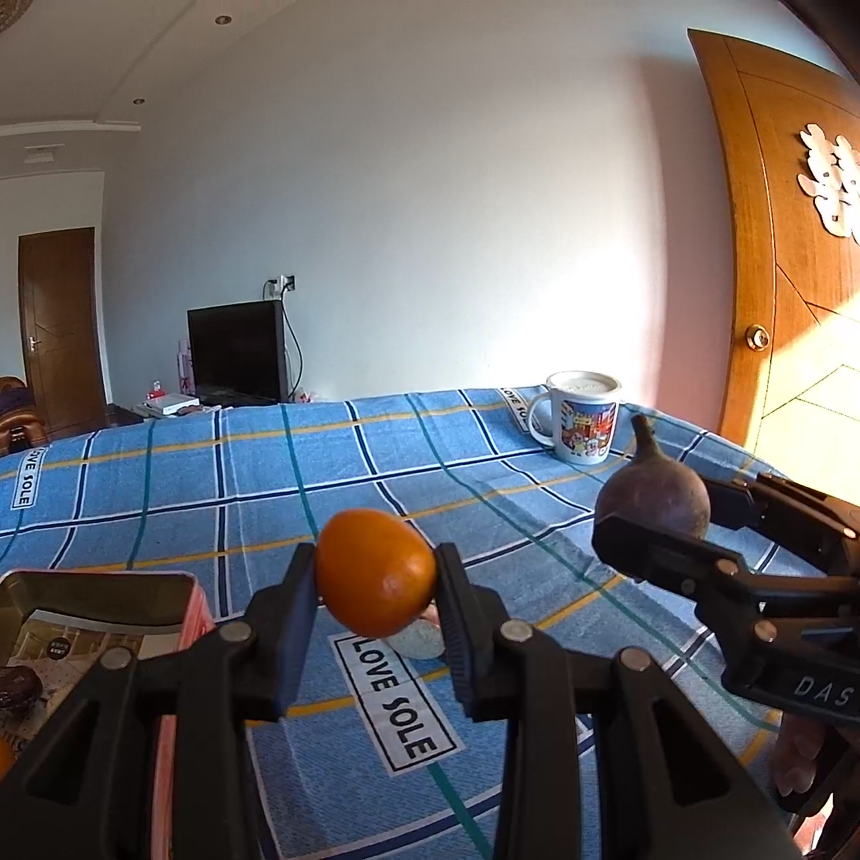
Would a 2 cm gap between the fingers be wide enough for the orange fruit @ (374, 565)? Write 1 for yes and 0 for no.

0

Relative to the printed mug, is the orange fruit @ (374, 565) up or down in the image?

down

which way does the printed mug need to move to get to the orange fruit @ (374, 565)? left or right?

left

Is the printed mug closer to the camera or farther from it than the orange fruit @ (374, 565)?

farther

